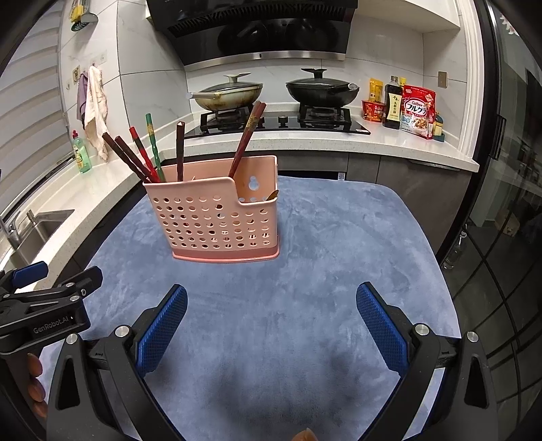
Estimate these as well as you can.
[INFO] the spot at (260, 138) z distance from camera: 64.2cm.
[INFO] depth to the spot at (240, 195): 32.4cm.
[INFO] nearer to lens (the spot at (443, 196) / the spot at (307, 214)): The spot at (307, 214).
